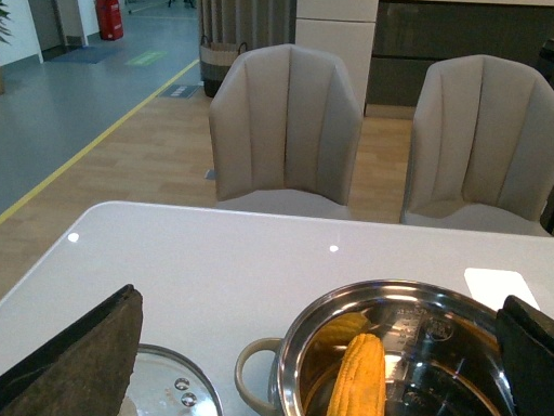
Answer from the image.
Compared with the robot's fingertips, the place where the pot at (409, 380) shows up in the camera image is lower.
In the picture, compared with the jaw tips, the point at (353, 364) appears lower.
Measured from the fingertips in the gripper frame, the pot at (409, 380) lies 126 mm to the right, 299 mm down and 217 mm forward.
